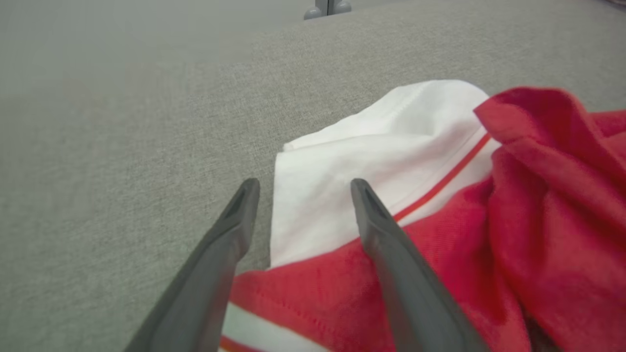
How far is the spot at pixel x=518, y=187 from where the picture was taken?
85 millimeters
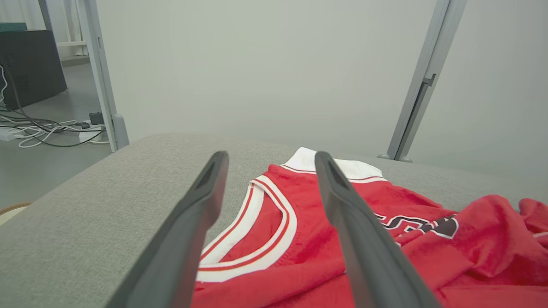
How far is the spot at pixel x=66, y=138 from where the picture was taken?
1168 millimeters
